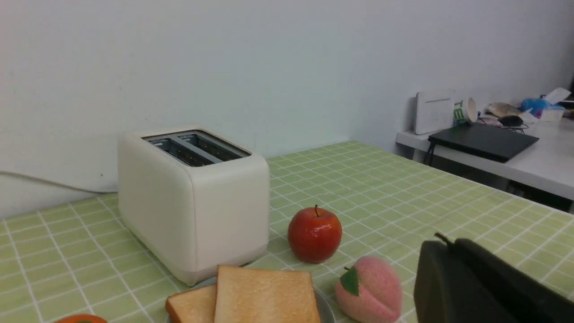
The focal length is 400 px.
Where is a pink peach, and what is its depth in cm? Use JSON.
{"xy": [368, 290], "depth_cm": 46.1}
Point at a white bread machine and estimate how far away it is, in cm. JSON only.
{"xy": [193, 202], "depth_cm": 46.5}
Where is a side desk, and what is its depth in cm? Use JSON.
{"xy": [547, 152], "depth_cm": 133.9}
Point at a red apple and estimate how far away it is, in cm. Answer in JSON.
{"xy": [314, 233], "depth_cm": 56.7}
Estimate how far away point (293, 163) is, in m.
1.018
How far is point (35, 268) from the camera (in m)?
0.522
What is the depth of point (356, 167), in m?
1.041
